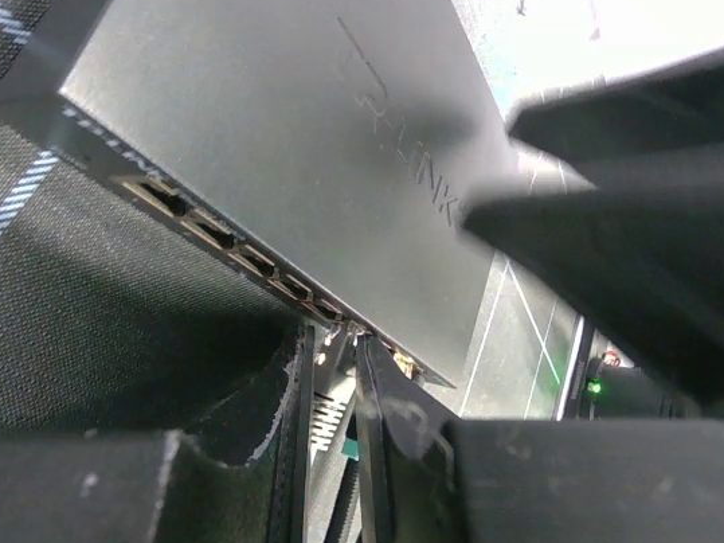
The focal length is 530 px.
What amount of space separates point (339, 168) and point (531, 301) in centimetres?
24.7

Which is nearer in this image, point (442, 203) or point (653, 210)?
point (653, 210)

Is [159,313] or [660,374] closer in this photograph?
[159,313]

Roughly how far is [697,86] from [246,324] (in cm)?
14.3

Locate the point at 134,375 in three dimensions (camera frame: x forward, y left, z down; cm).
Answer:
(11.0, 4.8, 2.2)

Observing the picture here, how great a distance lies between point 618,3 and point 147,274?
0.487 m

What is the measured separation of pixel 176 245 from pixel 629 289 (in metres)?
0.111

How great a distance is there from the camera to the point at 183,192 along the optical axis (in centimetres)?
8.8

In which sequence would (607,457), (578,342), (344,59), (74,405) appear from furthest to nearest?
(578,342) > (344,59) > (74,405) > (607,457)

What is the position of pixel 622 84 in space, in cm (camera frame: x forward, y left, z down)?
(16.0, -7.9, -5.7)

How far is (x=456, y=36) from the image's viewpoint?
0.536ft

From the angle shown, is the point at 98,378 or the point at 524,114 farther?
the point at 524,114

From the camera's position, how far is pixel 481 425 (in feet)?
0.118

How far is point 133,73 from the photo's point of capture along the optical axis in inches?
3.08

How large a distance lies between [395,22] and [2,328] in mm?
112

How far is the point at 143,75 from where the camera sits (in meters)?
0.080

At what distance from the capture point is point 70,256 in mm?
96

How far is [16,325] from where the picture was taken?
90mm

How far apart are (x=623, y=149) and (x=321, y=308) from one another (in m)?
0.112

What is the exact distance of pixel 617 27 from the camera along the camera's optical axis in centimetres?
45.9

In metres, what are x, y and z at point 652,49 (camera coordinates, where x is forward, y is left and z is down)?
(0.521, -0.284, -0.217)

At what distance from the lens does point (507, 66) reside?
0.266 m

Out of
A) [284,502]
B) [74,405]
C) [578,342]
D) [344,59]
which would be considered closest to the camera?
[284,502]
